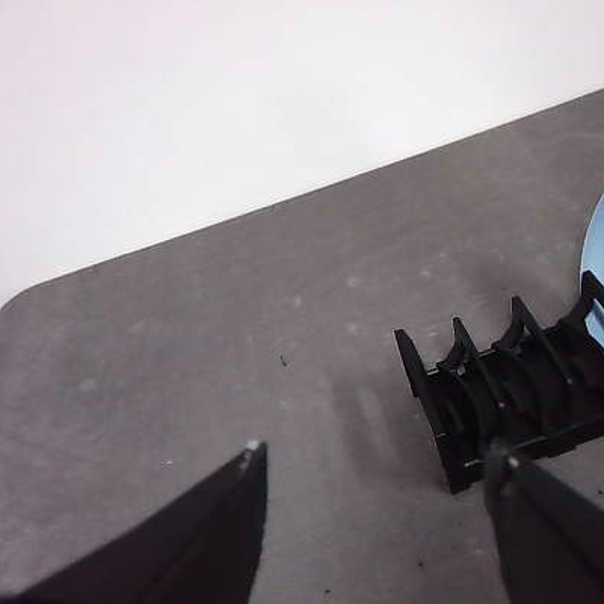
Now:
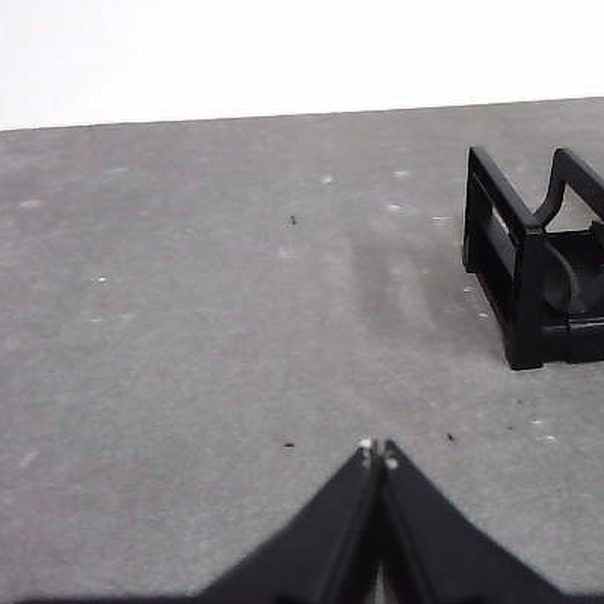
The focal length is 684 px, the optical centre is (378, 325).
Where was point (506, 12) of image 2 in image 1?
[405, 87]
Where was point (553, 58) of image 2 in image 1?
[454, 107]
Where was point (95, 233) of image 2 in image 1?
[147, 410]
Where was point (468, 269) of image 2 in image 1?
[415, 395]
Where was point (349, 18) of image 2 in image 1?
[276, 129]
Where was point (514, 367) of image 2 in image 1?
[453, 492]
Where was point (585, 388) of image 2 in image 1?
hidden
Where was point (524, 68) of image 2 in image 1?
[432, 121]
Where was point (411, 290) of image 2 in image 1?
[379, 425]
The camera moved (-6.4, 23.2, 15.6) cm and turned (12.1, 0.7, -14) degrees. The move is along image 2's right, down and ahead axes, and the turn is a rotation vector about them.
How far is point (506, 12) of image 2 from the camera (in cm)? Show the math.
Same point in image 1: (405, 87)
Lens distortion: small
With the camera's turn undone = (405, 87) rotated by (-12.1, -0.7, 14) degrees = (433, 250)
Disparity in y = 250 − 12 = 238 px
Pixels from centre = 250 − 325 = -75 px
Depth = (focal length × move down − pixels from centre × move ahead) ÷ disparity = (684 × 23.2 − (-75) × 15.6) ÷ 238 = (15868.8 − (-1170)) ÷ 238 = 17038.8 ÷ 238 = 71.6 cm
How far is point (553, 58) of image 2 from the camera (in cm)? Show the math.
Same point in image 1: (454, 107)
Lens distortion: small
With the camera's turn undone = (454, 107) rotated by (-12.1, -0.7, 14) degrees = (474, 280)
Disparity in y = 280 − 58 = 222 px
Pixels from centre = 280 − 325 = -45 px
Depth = (focal length × move down − pixels from centre × move ahead) ÷ disparity = (684 × 23.2 − (-45) × 15.6) ÷ 222 = (15868.8 − (-702)) ÷ 222 = 16570.8 ÷ 222 = 74.6 cm
